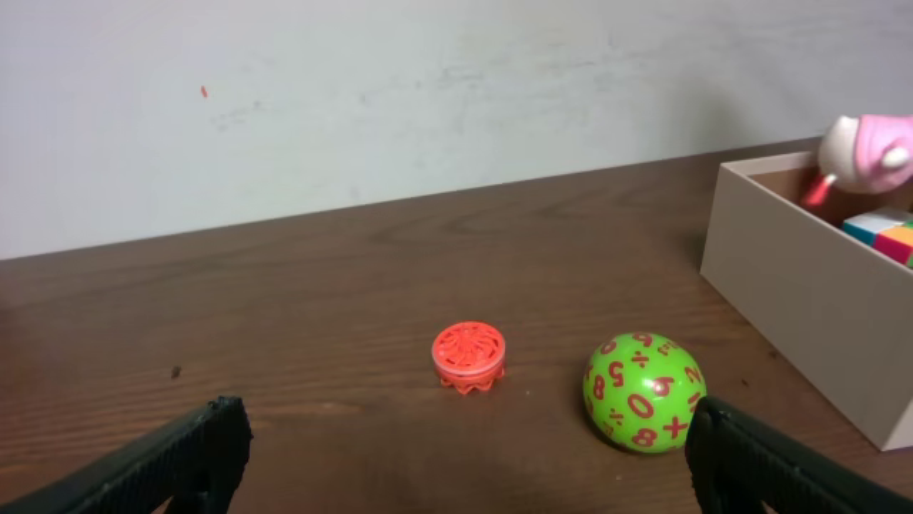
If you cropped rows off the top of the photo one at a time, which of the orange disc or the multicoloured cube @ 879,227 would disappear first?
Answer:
the multicoloured cube
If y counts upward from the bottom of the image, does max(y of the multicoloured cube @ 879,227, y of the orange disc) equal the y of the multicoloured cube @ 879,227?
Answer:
yes
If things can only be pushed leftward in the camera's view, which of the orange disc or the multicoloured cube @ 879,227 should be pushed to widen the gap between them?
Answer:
the orange disc
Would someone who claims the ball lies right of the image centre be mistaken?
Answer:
no
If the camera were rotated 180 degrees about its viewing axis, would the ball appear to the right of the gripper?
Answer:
no
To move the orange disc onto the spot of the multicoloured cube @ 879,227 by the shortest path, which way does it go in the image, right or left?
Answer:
right
